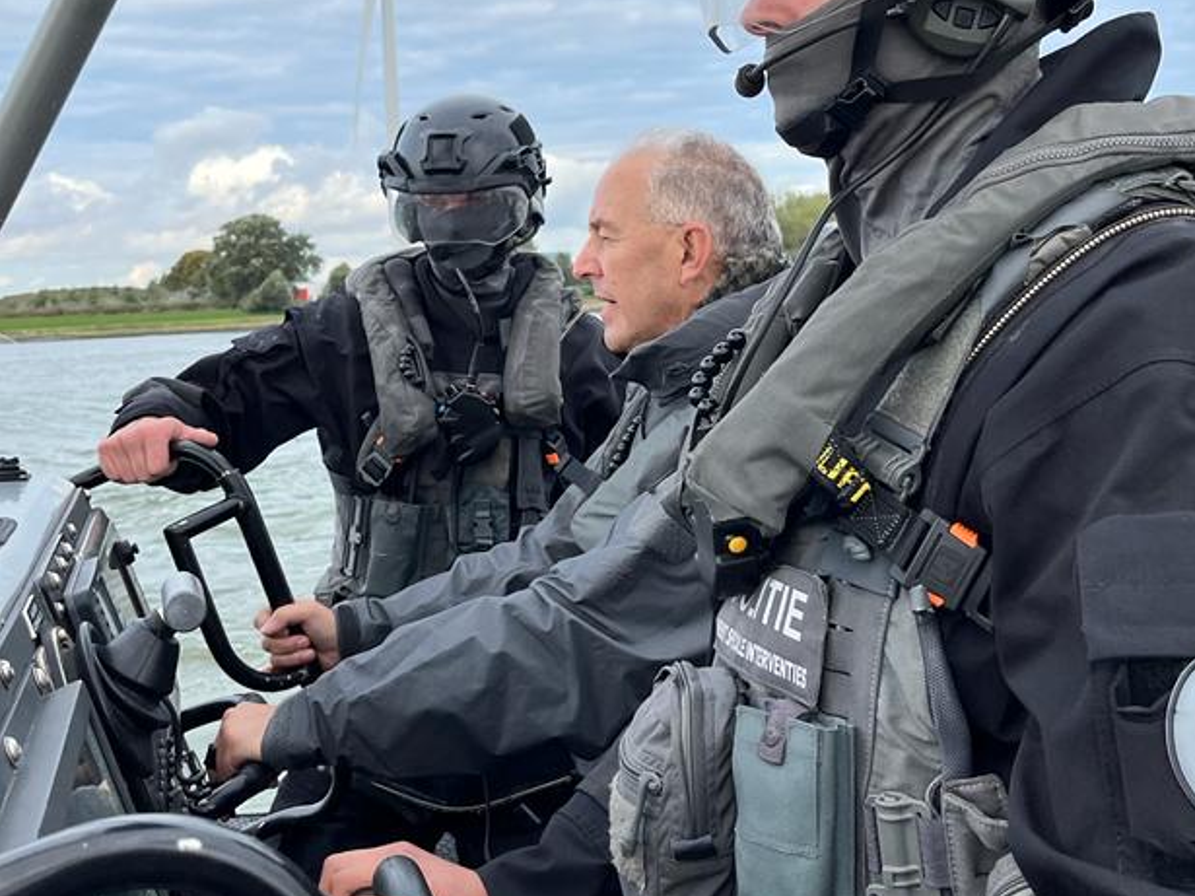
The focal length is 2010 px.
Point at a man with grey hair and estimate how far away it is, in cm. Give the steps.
Position in the image: (576, 562)
Opposite edges: (391, 782), (754, 173)
Size in the image = √((754 − 391)² + (782 − 173)²) = 709 px
Physical size ≈ 62.9 cm
Depth = focal length × physical size ÷ size in the image = 2010 × 62.9 ÷ 709 = 178.3 cm
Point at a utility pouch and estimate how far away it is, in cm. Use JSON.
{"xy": [677, 823], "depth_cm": 134.9}
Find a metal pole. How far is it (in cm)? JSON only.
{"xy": [24, 135], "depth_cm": 227.1}
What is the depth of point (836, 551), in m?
1.258
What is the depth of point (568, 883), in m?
1.691
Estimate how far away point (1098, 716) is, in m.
1.042
